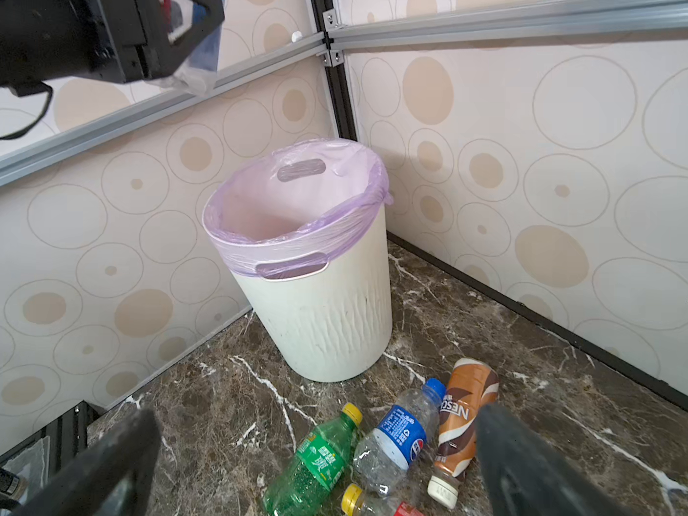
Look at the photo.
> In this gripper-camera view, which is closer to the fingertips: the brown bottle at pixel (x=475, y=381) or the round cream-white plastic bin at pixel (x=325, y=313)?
the round cream-white plastic bin
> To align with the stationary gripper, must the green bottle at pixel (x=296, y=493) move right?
yes
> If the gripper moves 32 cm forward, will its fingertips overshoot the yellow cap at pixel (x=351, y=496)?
yes
